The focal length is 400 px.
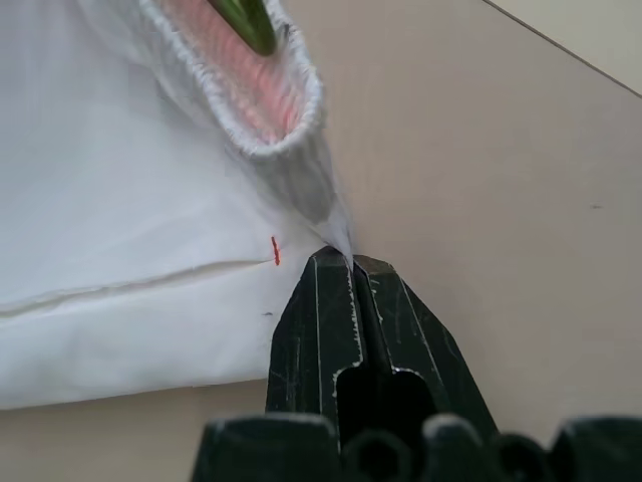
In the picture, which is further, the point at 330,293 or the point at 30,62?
the point at 30,62

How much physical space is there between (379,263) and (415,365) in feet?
0.079

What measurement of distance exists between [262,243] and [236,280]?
0.039 feet

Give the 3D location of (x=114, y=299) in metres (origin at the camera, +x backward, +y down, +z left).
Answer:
(-0.108, 0.016, 0.055)

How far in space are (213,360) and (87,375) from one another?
35mm

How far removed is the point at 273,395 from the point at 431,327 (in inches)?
1.08

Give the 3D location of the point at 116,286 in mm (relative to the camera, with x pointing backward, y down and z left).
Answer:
(-109, 13, 55)

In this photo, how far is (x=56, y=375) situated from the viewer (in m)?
0.104

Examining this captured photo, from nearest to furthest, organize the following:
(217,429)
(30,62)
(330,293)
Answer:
(217,429), (330,293), (30,62)

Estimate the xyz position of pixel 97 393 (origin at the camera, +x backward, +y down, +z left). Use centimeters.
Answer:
(-10.6, 4.1, 5.9)

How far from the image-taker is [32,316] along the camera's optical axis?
0.109m

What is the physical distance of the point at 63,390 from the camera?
0.347 feet

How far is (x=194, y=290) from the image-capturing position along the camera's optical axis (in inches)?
4.14

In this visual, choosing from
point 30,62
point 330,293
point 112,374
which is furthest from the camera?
point 30,62

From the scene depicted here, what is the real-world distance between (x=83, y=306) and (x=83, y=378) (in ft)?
0.062

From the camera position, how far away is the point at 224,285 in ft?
0.343

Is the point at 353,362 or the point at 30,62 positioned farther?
the point at 30,62

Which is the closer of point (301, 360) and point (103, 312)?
point (301, 360)

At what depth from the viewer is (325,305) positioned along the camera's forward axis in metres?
0.067

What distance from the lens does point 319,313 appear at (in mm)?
66

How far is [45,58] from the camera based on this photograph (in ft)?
0.523

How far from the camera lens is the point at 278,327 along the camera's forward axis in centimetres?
6.6

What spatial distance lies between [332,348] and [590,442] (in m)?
0.034
